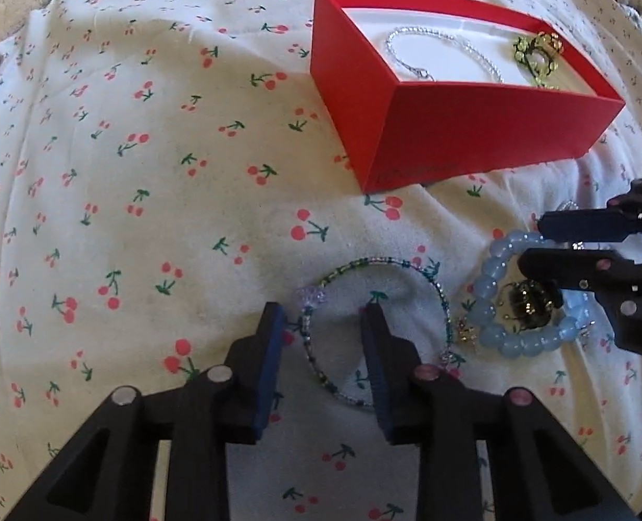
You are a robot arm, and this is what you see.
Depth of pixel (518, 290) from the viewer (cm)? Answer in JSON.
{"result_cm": 12.8}
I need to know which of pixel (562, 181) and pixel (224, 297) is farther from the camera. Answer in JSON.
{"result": "pixel (562, 181)"}
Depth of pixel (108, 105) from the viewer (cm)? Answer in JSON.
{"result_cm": 14.6}
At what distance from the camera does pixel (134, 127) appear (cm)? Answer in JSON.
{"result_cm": 14.0}
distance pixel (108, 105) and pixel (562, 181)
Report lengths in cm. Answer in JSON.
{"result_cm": 28.0}
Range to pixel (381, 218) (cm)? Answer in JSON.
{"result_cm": 13.2}
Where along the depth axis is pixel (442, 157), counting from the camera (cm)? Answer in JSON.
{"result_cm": 12.4}
